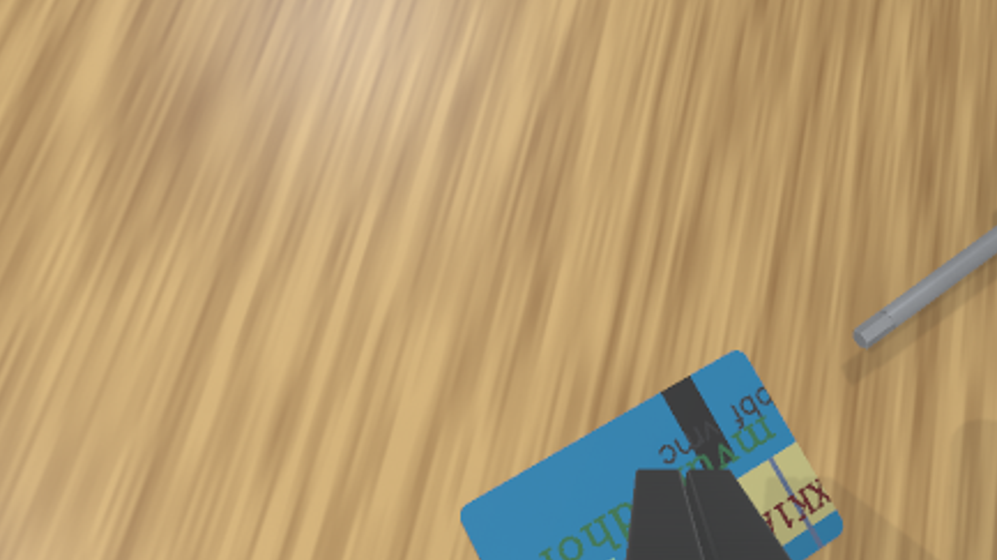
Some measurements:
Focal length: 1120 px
What side-to-side motion aligns the claw with the point at column 894, row 501? Roughly is fine.
Right by 7 cm.
Is the separation between the card and the tool tip below 4.6 cm?
No.
